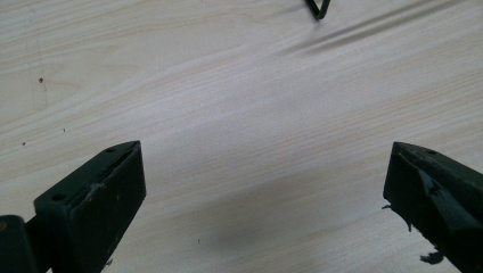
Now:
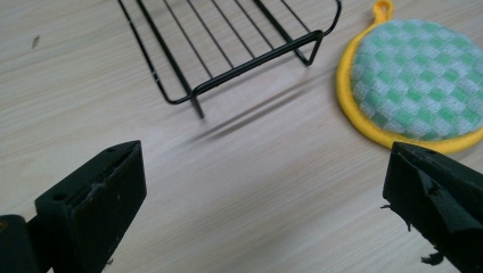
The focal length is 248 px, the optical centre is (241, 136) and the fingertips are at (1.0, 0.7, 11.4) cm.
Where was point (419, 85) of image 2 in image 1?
out of view
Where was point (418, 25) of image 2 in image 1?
out of view
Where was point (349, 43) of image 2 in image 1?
out of view
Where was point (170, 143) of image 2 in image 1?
[277, 46]
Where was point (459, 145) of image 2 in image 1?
out of view
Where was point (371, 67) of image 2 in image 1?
out of view
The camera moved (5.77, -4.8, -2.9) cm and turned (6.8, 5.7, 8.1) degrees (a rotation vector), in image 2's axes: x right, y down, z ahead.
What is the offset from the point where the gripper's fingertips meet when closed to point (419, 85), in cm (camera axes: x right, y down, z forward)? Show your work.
Same point in image 1: out of view, so can't triangulate
Depth by eye ≈ 18.3 cm
Right of the camera ≈ 13.3 cm
Down from the camera ≈ -3.8 cm
Offset = (right, down, depth) - fingertips = (13.3, -3.8, 18.3) - (1.0, 0.7, 11.4) = (12.3, -4.5, 6.9) cm
Between the fingers? no
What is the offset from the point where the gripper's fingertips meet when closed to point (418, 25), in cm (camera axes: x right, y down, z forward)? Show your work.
Same point in image 1: out of view, so can't triangulate
Depth by eye ≈ 20.4 cm
Right of the camera ≈ 14.7 cm
Down from the camera ≈ -9.3 cm
Offset = (right, down, depth) - fingertips = (14.7, -9.3, 20.4) - (1.0, 0.7, 11.4) = (13.7, -10.0, 9.0) cm
Between the fingers? no
